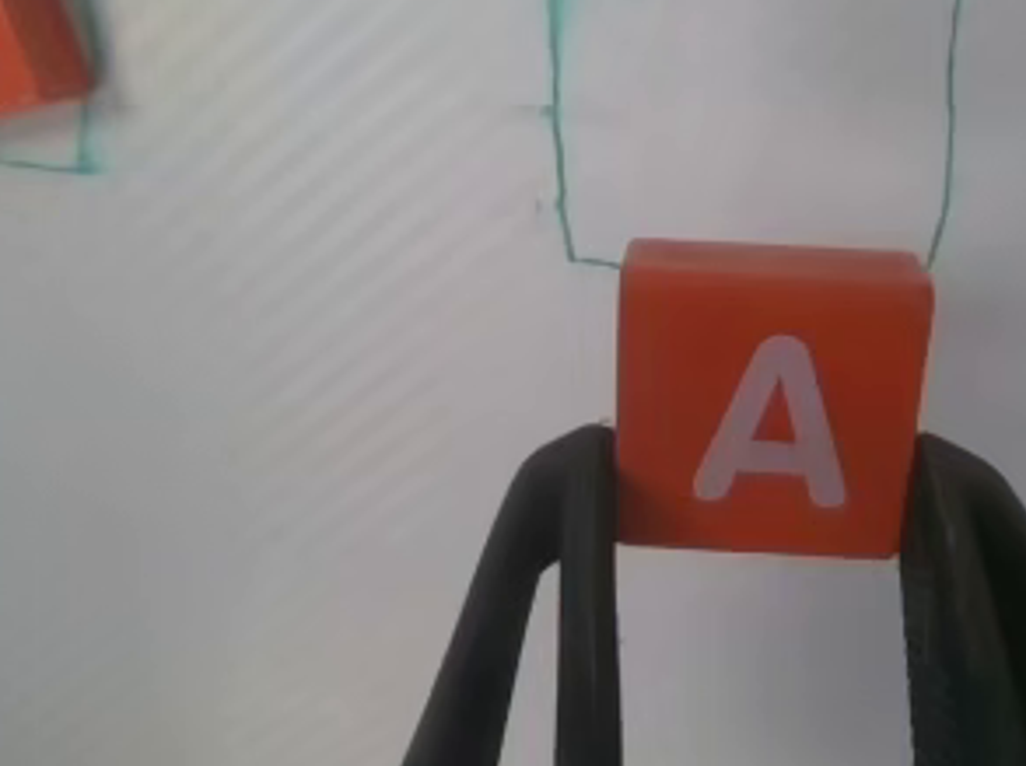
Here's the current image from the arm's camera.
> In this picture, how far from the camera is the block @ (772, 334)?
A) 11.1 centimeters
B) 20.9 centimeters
A) 11.1 centimeters
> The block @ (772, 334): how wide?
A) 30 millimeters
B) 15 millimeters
A) 30 millimeters
